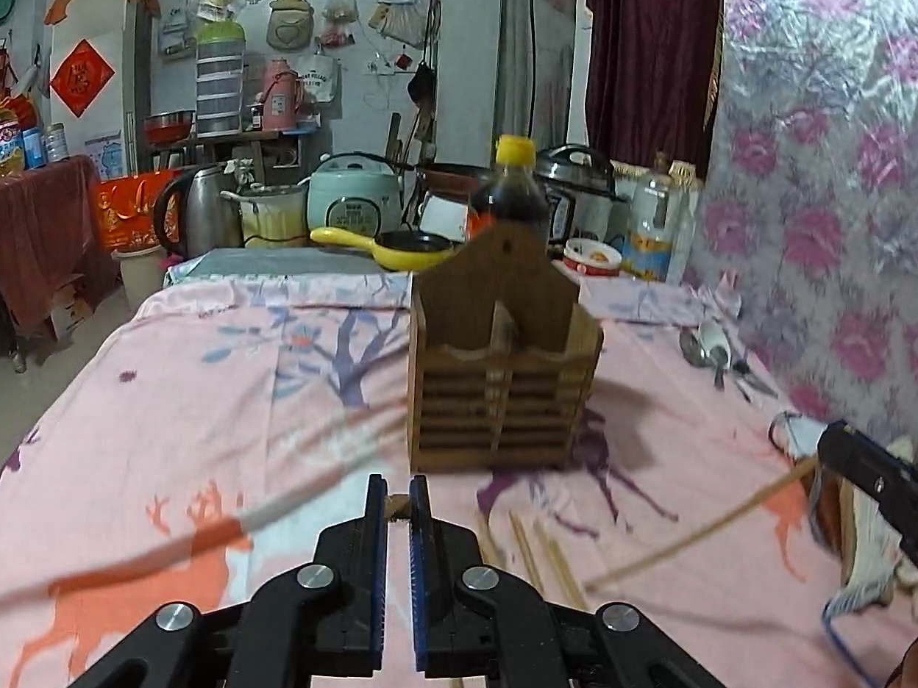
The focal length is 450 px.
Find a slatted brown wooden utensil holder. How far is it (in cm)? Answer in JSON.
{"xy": [504, 357], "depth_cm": 32.6}
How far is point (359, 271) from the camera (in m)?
0.808
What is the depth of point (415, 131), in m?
2.192
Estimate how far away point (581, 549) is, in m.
0.306
